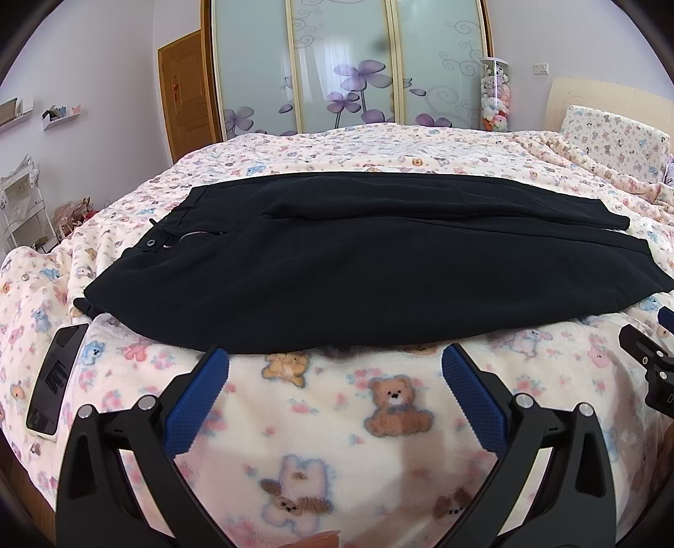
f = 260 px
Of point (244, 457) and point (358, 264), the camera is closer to point (244, 457).
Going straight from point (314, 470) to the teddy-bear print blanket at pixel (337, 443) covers 2 centimetres.
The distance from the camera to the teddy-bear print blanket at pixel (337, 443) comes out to 11 centimetres.
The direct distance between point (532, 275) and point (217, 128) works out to 255 centimetres.
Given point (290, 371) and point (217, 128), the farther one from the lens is point (217, 128).
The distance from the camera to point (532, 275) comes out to 20 centimetres.
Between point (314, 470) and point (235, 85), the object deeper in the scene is point (235, 85).
